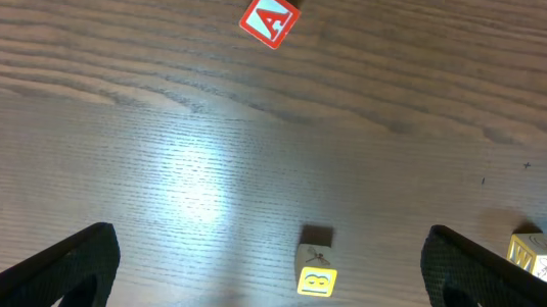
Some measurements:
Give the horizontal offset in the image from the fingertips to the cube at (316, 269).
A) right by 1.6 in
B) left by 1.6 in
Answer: A
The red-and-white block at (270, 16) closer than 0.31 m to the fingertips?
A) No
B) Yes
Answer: B
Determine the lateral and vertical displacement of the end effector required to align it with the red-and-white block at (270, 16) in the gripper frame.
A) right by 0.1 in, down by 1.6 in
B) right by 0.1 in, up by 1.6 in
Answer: B
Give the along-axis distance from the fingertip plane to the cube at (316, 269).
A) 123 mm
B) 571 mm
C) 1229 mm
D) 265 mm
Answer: A
